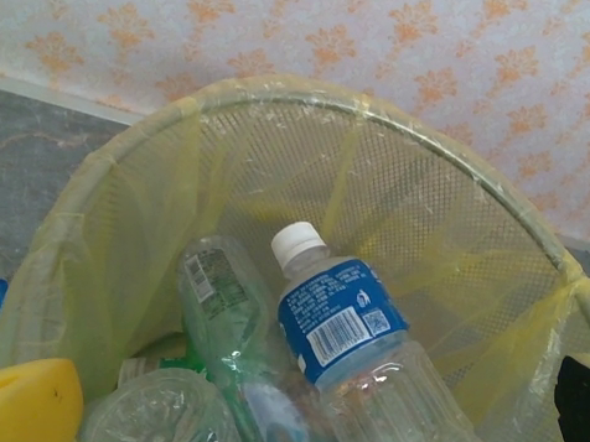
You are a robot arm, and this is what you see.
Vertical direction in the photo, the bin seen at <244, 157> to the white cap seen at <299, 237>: down.
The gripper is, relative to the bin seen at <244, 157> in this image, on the right.
